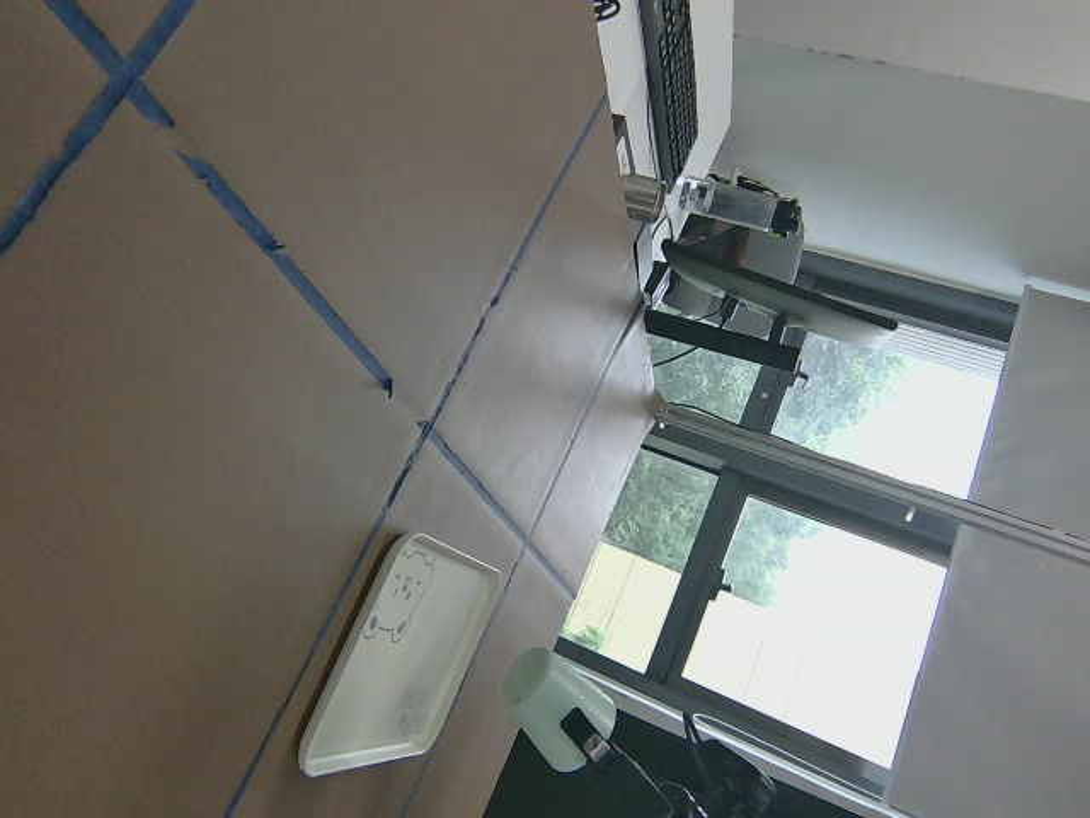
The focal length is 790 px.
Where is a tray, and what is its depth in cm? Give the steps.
Location: (399, 672)
Endpoints: (357, 766), (452, 549)
Apparent size = sqrt((452 - 357)^2 + (766 - 549)^2) = 237 px
Physical size: about 22.3 cm
Distance from the camera = focal length * physical size / apparent size = 790 * 22.3 / 237 = 74.3 cm
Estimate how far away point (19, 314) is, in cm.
32.7
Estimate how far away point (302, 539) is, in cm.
57.1
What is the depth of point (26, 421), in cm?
34.6
